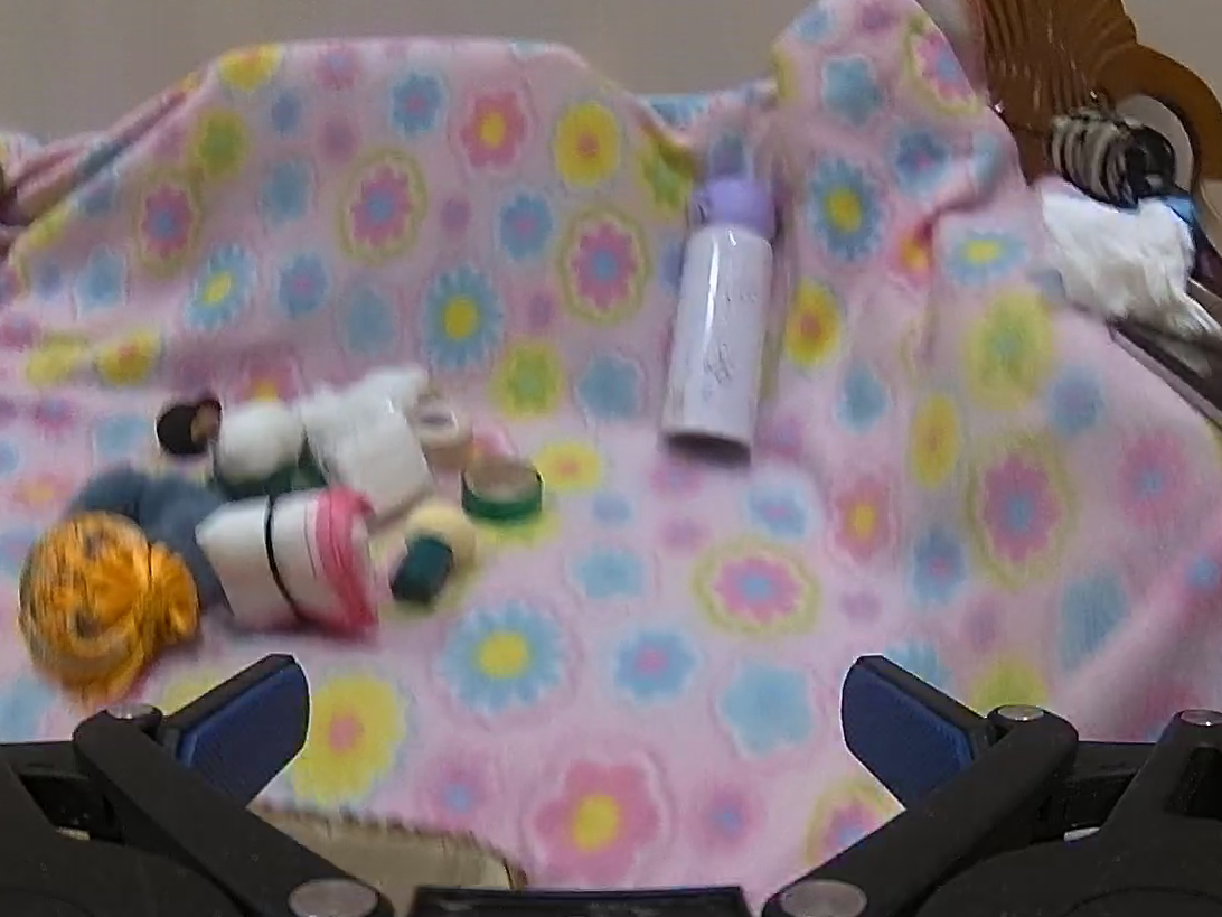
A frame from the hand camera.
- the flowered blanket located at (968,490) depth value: 38 centimetres
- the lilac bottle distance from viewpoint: 55 centimetres
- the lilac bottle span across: 6 centimetres
